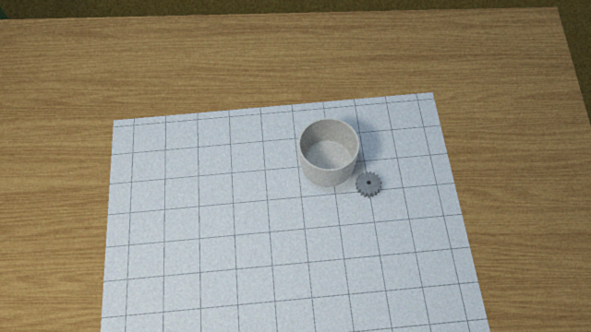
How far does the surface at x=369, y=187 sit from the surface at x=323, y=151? About 8.3 cm.
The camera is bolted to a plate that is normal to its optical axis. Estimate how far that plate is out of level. About 28°.
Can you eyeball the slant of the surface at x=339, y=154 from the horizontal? About 0°.
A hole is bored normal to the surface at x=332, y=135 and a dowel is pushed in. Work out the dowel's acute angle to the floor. About 5°.
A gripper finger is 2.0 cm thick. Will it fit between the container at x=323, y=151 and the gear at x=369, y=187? No.
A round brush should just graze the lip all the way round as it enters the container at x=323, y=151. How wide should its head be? About 7.3 cm.
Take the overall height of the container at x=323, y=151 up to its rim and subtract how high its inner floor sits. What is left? About 5.0 cm.
